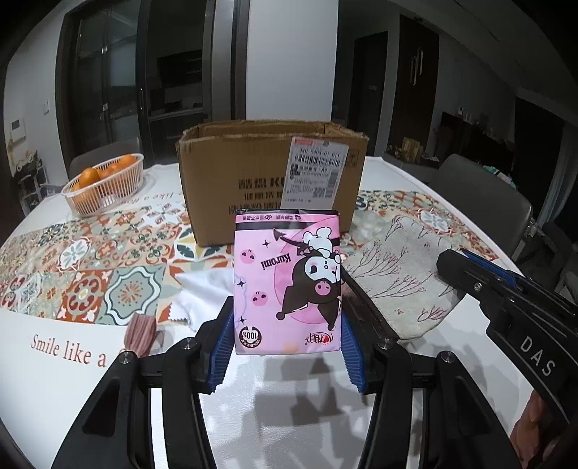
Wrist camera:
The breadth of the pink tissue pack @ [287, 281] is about 5 centimeters.
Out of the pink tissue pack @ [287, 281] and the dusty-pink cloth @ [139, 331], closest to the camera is the pink tissue pack.
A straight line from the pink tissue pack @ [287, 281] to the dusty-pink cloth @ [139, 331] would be 15 centimeters long.
